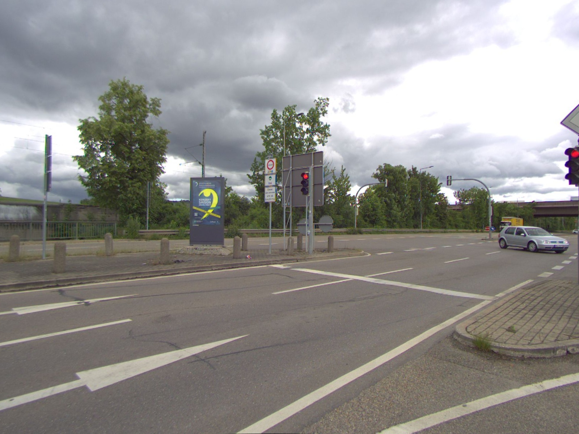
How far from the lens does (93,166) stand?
862 inches

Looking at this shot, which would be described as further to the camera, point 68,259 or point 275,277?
point 68,259

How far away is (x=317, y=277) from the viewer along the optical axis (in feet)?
29.4

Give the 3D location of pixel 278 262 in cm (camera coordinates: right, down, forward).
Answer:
(-36, 143, 1157)

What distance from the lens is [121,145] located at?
22620 mm

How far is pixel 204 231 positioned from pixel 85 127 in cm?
1341

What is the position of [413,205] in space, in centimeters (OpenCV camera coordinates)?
(2168, -195, 6362)

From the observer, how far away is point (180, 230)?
24.6 metres

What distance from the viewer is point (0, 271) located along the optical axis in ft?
25.7

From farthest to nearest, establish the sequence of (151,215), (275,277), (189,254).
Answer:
(151,215) → (189,254) → (275,277)

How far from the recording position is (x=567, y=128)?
9392mm

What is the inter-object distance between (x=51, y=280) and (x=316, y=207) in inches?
1393

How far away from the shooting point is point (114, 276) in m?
8.20

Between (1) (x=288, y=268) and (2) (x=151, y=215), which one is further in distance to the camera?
(2) (x=151, y=215)

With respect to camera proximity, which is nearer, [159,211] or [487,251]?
[487,251]

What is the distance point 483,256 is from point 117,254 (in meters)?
14.8

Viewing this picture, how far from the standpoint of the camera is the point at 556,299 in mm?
6497

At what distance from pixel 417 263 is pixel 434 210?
213ft

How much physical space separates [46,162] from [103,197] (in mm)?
13991

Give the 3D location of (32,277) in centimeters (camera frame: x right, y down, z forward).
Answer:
(-539, 123, 719)

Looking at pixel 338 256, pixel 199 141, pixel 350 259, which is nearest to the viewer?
pixel 350 259

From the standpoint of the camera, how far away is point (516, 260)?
49.0ft

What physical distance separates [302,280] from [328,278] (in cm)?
85
